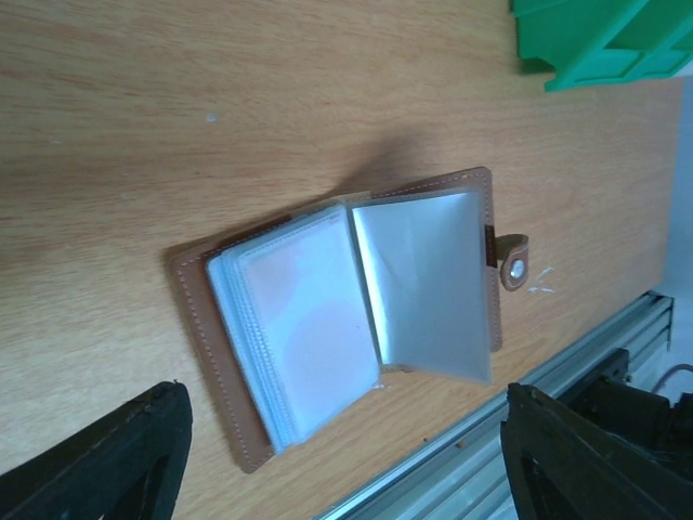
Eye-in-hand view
[request] Estimate the distance between the camera and point (210, 465). Give it in centimetres. Tell me briefly.
[reply] Roughly 18.0cm from the viewpoint.
[request] How far away does point (125, 308) sit from the point where this was shot in centimetres? Tell me briefly.
[reply] I'd say 15.0cm.
[request] closer to camera: point (239, 325) or point (585, 18)? Tell me briefly.
[reply] Point (239, 325).
[request] When you look at this picture and think about how far things are from the camera, which would you say is nearer, point (629, 39) or point (291, 263)? Tell me briefly.
[reply] Point (291, 263) is the nearer one.
[request] What's the z-distance of point (487, 419) from the camera in centimetres? Tell me briefly.
[reply] Looks like 33.2cm.
[request] distance point (585, 18) and point (487, 419)
Give it in centimetres. Tell me briefly.
[reply] 28.2cm or so.
